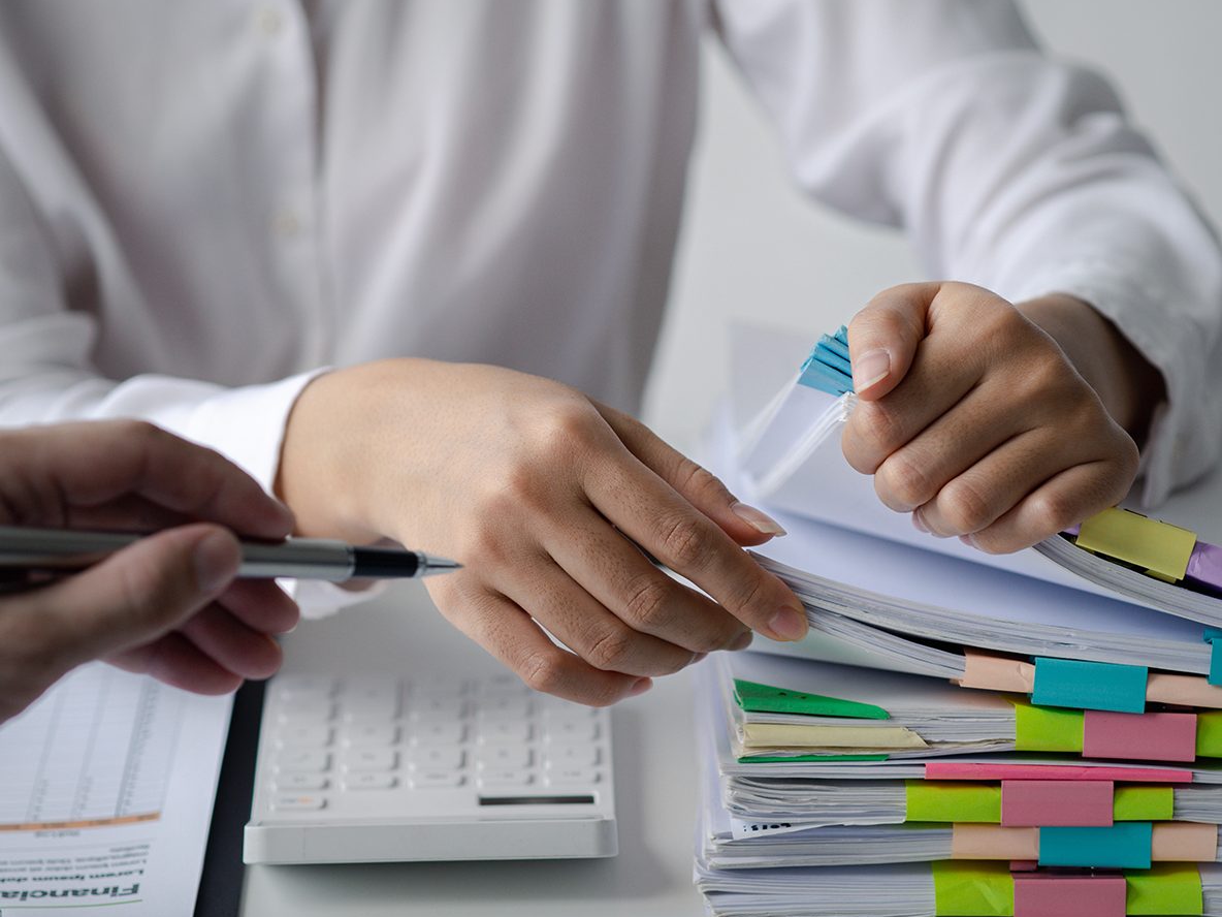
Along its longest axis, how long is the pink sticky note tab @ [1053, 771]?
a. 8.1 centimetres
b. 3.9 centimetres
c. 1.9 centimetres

a

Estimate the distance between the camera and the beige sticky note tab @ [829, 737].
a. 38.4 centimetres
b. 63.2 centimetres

b

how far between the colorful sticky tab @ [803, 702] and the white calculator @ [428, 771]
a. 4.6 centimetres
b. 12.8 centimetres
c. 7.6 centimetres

b

